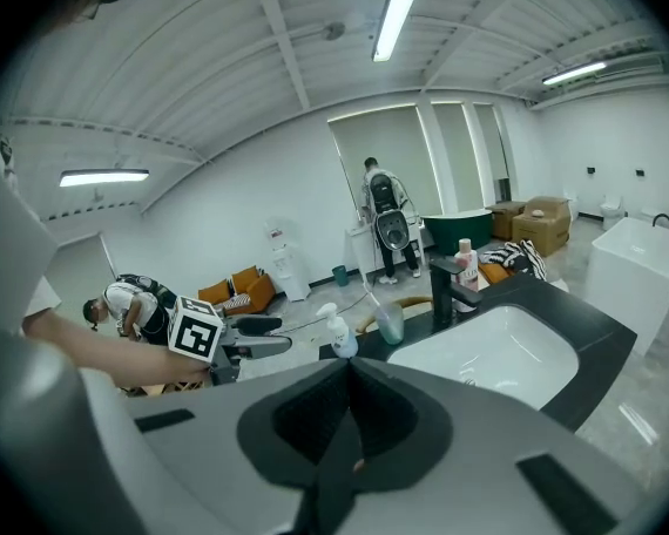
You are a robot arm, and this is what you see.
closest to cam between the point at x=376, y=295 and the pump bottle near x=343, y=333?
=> The pump bottle near x=343, y=333.
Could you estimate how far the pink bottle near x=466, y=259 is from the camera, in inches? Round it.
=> Approximately 15 inches.
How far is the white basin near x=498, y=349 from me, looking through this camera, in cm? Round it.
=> Approximately 35 centimetres.
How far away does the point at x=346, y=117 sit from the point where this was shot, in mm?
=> Approximately 2297 millimetres.
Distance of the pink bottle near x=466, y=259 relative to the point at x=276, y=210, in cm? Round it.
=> Approximately 274 centimetres.
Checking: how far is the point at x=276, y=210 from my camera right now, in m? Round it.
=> Approximately 2.67 metres.
